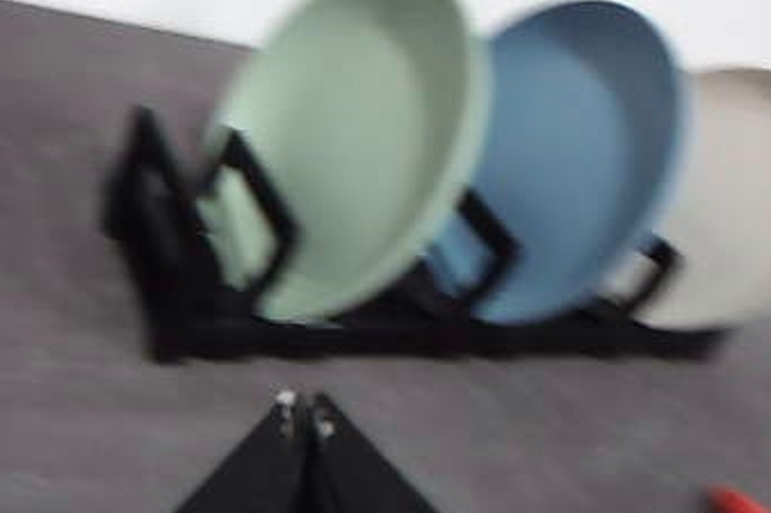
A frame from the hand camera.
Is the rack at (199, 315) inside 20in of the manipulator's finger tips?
Yes
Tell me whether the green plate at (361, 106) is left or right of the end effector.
Right
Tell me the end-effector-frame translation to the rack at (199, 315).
Left by 2.1in, then down by 6.0in, then forward by 13.8in
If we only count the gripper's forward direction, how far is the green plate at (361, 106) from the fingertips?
17.4in
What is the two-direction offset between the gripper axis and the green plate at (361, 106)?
Right by 1.2in, then down by 2.7in
